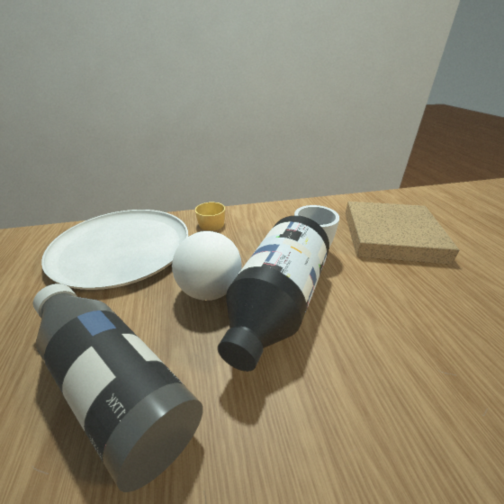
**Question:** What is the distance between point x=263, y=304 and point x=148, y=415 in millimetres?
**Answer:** 97 millimetres

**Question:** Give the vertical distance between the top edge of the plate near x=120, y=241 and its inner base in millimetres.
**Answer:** 9 millimetres

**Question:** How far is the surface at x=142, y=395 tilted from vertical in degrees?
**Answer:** 84°

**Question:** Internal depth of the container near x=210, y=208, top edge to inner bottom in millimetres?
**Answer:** 20 millimetres

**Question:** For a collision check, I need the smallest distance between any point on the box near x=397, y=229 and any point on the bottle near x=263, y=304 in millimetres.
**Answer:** 55 millimetres

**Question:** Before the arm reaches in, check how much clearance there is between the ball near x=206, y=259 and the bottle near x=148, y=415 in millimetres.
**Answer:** 55 millimetres

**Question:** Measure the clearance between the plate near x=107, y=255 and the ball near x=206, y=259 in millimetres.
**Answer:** 28 millimetres

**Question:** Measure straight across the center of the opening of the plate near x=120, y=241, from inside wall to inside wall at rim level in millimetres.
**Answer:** 161 millimetres

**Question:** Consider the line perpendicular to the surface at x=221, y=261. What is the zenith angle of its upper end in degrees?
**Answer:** 52°

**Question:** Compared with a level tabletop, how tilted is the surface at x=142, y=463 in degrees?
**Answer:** 90°

